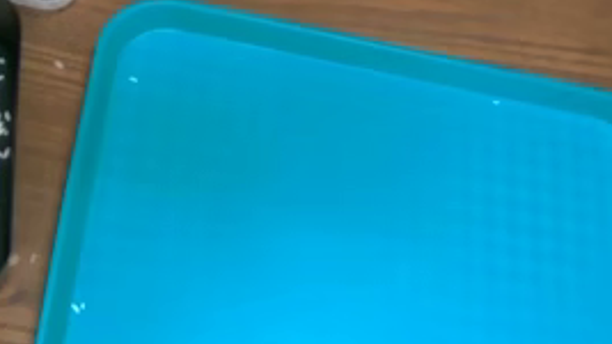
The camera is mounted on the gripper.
Work out how far point <379, 79> is from the camera's viewpoint. Report lengths in millimeters.
541
What's the depth of point <244, 33> in this frame? Report lengths in millimeters.
525
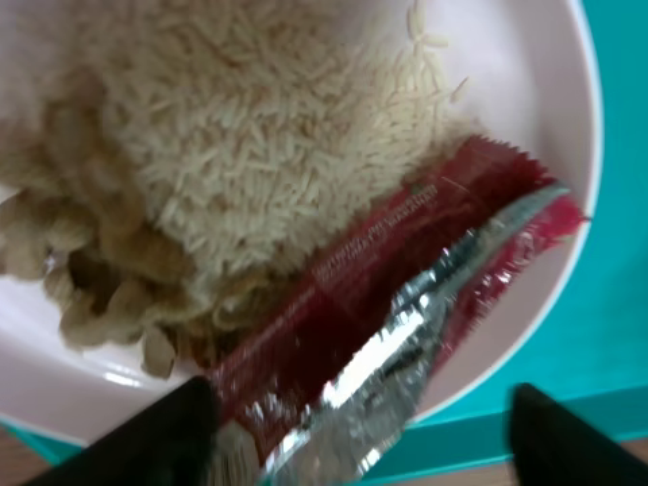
Work out how far point <405, 299> is from the camera's viewpoint. Report lengths in millimeters.
88
What's the depth of point <253, 385> in this frame? Report lengths in millimeters.
101
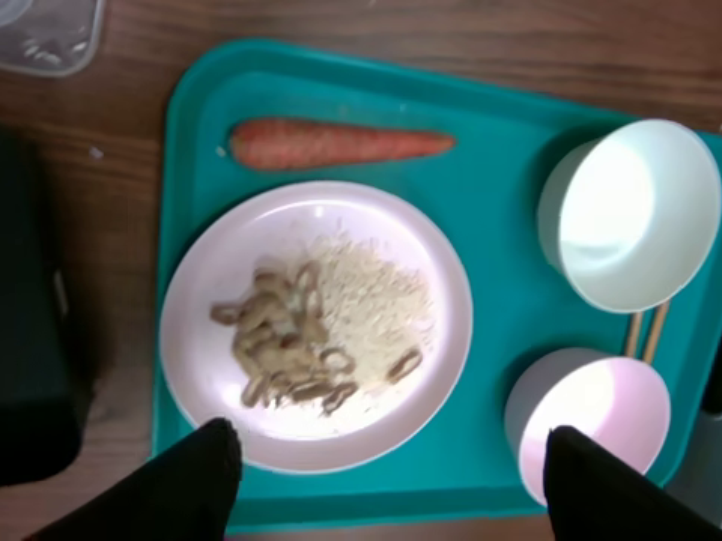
Work out how far point <445, 424> is from the camera's viewpoint. Report lengths in millimeters.
354
What's the depth of point <624, 242> in this frame? Report lengths in millimeters.
338
